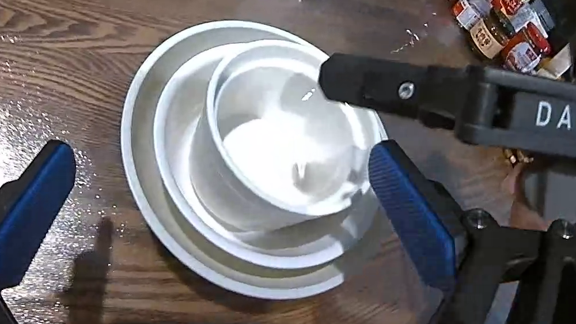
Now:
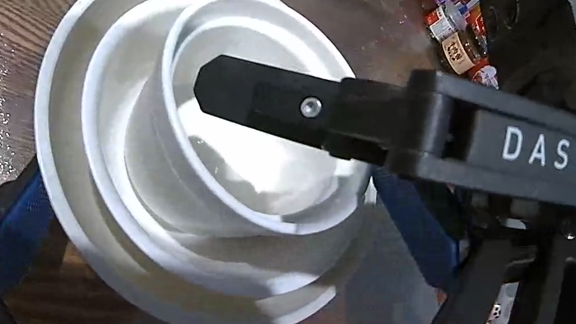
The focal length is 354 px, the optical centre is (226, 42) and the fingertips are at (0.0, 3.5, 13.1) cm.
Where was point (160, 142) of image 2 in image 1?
[215, 166]
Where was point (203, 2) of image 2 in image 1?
[237, 52]
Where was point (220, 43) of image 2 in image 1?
[255, 82]
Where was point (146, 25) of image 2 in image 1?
[194, 75]
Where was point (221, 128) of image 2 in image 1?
[258, 146]
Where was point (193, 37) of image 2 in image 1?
[230, 81]
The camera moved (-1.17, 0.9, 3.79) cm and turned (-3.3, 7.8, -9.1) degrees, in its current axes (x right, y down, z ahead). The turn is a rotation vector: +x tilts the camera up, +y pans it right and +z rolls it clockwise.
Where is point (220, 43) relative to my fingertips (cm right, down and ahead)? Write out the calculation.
Same point in image 1: (255, 82)
Lens distortion: small
Without the rotation = (255, 82) rotated by (3.3, -7.8, 9.1) degrees = (202, 62)
Shift in y = 62 - 43 = 19 px
Pixels from centre = 62 - 42 = 20 px
Depth = (focal length * move down - pixels from centre * move ahead) / shift = (354 * 0.9 - 20 * 3.79) / 19 = (318.6 - 75.8) / 19 = 242.8 / 19 = 12.8 cm
Right of the camera = (x - centre x) * depth / focal length = (220 - 226) * 12.8 / 354 = -0.2 cm
Down from the camera = (y - centre y) * depth / focal length = (43 - 42) * 12.8 / 354 = 0.0 cm
From the fingertips = (right, down, depth) - fingertips = (-0.2, 0.0, 12.8) - (0.0, 3.5, 13.1) = (-0.2, -3.5, -0.3) cm
Between the fingers? no
